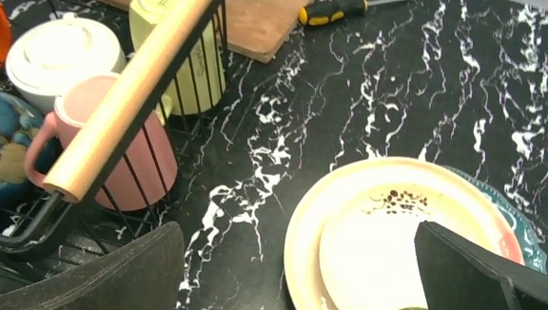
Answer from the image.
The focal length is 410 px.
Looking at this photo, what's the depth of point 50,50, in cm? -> 42.0
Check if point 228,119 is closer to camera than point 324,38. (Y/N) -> Y.
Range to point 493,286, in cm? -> 8.4
